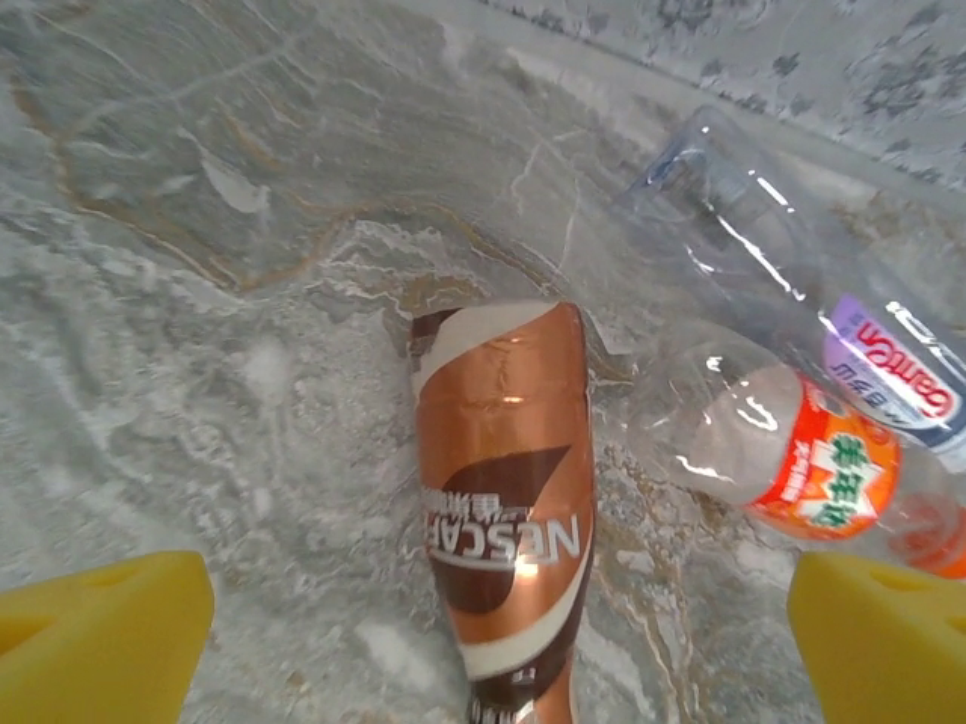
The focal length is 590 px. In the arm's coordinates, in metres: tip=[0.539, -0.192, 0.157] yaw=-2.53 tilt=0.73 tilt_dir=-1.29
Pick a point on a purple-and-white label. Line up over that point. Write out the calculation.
Purple-and-white label: pixel (846, 338)
Where the gripper would land: (399, 541)
Error right in the picture: about 0.155 m
Error up in the picture: about 0.072 m
Picture right, in the arm's axes = (cos(yaw), sin(yaw)) = (cos(-2.53), sin(-2.53)) = (-0.819, -0.574)
Picture up, in the arm's axes = (-sin(yaw), cos(yaw)) = (0.574, -0.819)
Move = error right * picture right + error up * picture up = 0.155 * (-0.819, -0.574) + 0.072 * (0.574, -0.819) = (-0.086, -0.148) m
Goal = tip + move = (0.539, -0.192) + (-0.086, -0.148) = (0.453, -0.340) m
Length of the move = sqrt((-0.086)^2 + (-0.148)^2) = 0.171 m
Lined up before the move (within 0.02 m)? 0.171 >= 0.02, so no
